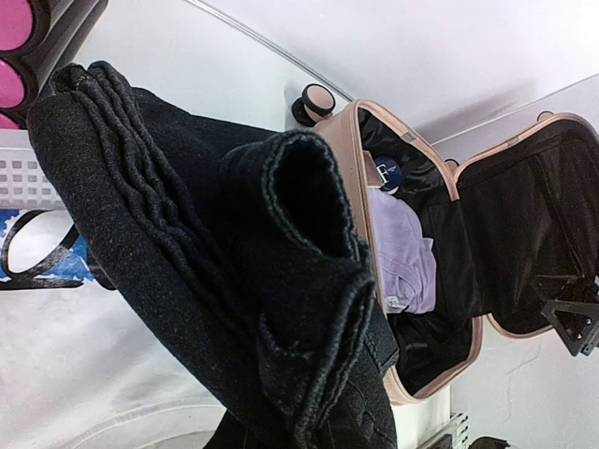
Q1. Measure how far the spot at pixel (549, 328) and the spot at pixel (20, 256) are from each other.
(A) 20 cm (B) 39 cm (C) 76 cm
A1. (C) 76 cm

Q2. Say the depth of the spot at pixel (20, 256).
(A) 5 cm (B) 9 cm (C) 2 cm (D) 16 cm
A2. (D) 16 cm

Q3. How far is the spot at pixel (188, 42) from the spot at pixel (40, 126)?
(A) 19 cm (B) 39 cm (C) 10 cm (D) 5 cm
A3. (B) 39 cm

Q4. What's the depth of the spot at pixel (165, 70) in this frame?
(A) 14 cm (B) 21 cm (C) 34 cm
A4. (C) 34 cm

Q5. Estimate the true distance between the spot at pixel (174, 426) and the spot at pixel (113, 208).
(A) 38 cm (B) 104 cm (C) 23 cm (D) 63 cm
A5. (C) 23 cm

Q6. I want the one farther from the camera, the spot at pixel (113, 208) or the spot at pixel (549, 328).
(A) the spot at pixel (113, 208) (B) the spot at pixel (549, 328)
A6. (B) the spot at pixel (549, 328)

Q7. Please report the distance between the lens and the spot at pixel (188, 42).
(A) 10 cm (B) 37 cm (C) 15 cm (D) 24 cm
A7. (B) 37 cm

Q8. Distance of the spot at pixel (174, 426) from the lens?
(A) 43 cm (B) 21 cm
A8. (B) 21 cm

